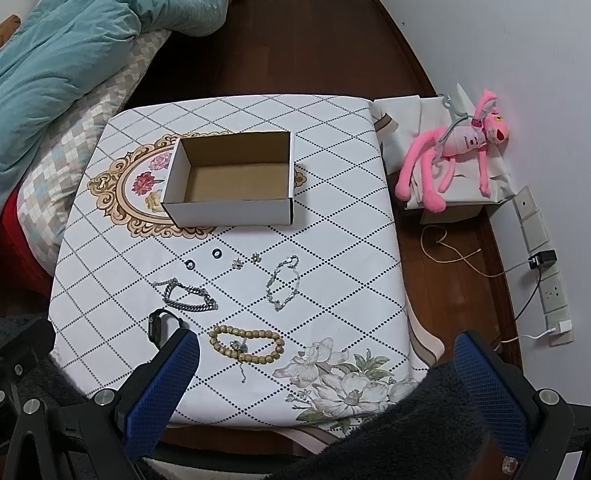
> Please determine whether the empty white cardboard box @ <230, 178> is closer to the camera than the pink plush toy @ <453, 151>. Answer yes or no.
yes
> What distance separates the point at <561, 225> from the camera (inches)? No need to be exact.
around 21 inches
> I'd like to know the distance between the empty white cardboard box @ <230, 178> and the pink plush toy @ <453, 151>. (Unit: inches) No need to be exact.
around 26 inches
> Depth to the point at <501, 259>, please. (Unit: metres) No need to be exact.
around 0.79 metres
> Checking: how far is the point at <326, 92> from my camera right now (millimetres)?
around 1220 millimetres
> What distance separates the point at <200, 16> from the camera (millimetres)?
around 889 millimetres
